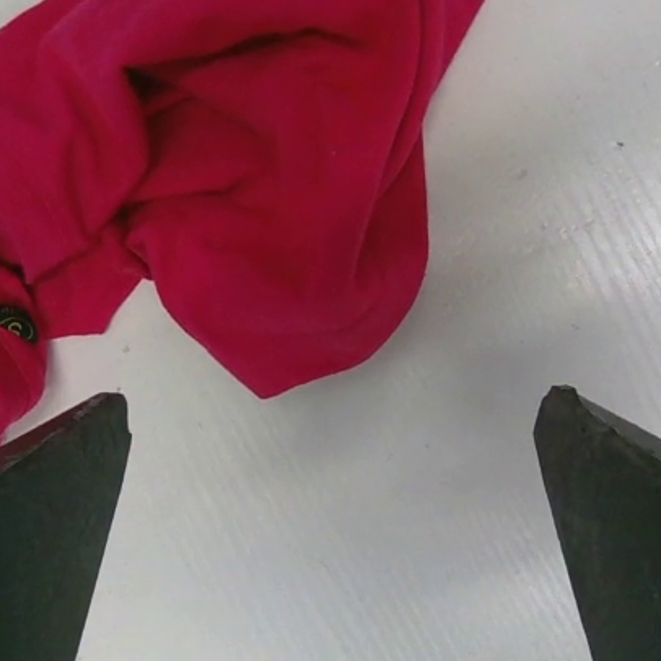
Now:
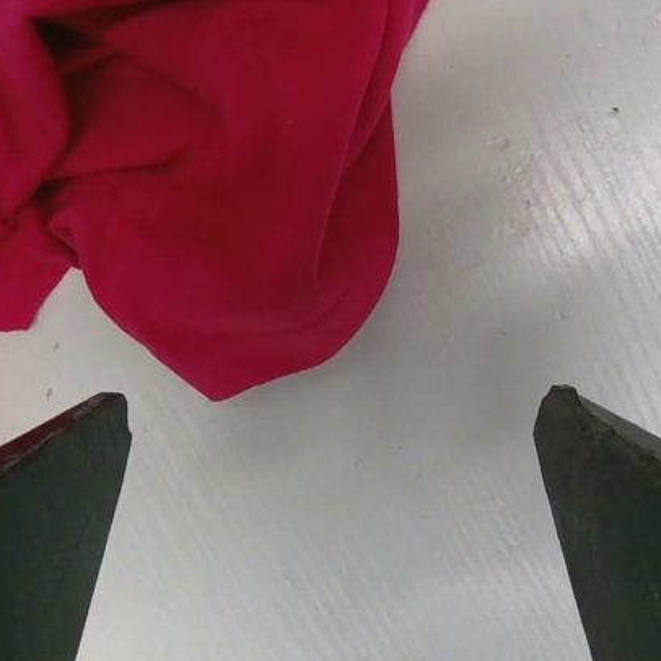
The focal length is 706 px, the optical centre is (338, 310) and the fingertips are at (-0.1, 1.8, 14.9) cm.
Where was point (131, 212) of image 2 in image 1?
[196, 231]
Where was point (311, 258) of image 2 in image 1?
[349, 267]
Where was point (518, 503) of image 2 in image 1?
[534, 500]
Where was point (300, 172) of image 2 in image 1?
[341, 194]
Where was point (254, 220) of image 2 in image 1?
[301, 236]
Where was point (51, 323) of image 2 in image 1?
[123, 328]
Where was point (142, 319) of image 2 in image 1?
[203, 324]
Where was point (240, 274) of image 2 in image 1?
[288, 282]
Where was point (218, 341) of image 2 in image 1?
[268, 343]
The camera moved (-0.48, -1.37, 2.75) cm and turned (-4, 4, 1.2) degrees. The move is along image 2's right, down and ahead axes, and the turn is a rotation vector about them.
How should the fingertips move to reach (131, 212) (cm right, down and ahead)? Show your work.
In image 1: (196, 231)
Lens distortion: small
Without the rotation = (196, 231) rotated by (4, -4, -1.2) degrees = (140, 182)
Disparity in y = 182 − 212 = -30 px
Pixels from centre = 182 − 310 = -128 px
Depth = (focal length × move down − pixels from centre × move ahead) / disparity = (706 × (-1.37) − (-128) × 2.75) / (-30) = (-967.22 − (-352)) / (-30) = -615.22 / (-30) = 20.5 cm
Right of the camera = (x − centre x) × depth / focal length = (131 − 338) × 20.5 / 706 = -6.0 cm
Down from the camera = (y − centre y) × depth / focal length = (212 − 310) × 20.5 / 706 = -2.8 cm
From the fingertips = (right, down, depth) − fingertips = (-6.0, -2.8, 20.5) − (-0.1, 1.8, 14.9) = (-5.9, -4.6, 5.6) cm
If I closed now, would that point be between the fingertips? no
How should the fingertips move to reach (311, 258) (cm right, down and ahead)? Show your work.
In image 1: (349, 267)
Lens distortion: small
Without the rotation = (349, 267) rotated by (4, -4, -1.2) degrees = (298, 217)
Disparity in y = 217 − 258 = -41 px
Pixels from centre = 217 − 310 = -93 px
Depth = (focal length × move down − pixels from centre × move ahead) / disparity = (706 × (-1.37) − (-93) × 2.75) / (-41) = (-967.22 − (-255.75)) / (-41) = -711.47 / (-41) = 17.4 cm
Right of the camera = (x − centre x) × depth / focal length = (311 − 338) × 17.4 / 706 = -0.7 cm
Down from the camera = (y − centre y) × depth / focal length = (258 − 310) × 17.4 / 706 = -1.3 cm
From the fingertips = (right, down, depth) − fingertips = (-0.7, -1.3, 17.4) − (-0.1, 1.8, 14.9) = (-0.6, -3.1, 2.5) cm
If I closed now, would that point be between the fingertips? no
